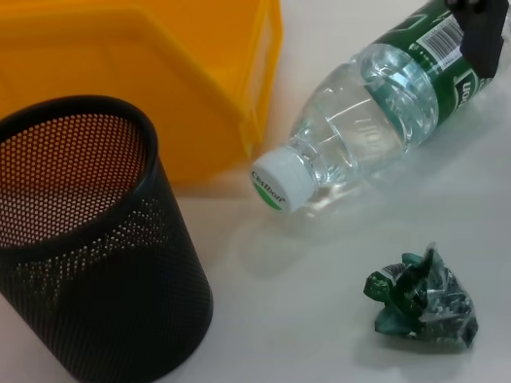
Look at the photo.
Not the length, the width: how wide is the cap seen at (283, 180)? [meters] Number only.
0.027
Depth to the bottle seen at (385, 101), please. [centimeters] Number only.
29.7
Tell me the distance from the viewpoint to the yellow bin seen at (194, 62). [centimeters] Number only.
26.9
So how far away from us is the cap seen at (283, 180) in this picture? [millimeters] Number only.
281
